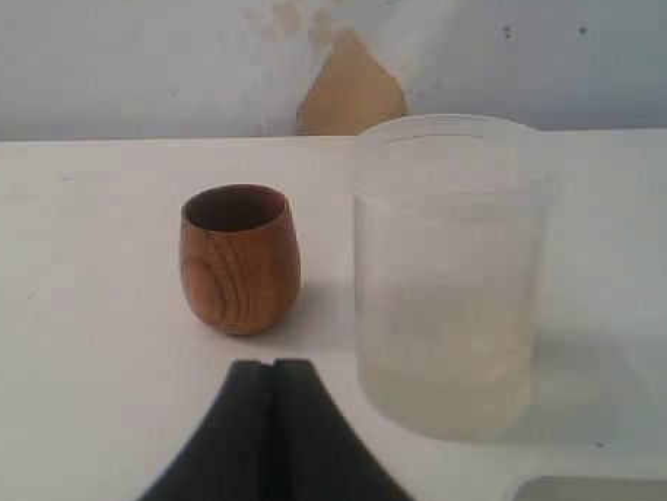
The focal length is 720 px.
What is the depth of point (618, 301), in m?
0.449
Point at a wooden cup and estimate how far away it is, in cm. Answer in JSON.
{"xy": [240, 254], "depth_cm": 40.3}
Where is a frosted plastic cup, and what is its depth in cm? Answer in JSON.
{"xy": [454, 189], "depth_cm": 31.0}
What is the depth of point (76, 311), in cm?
47.4
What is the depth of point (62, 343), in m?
0.447
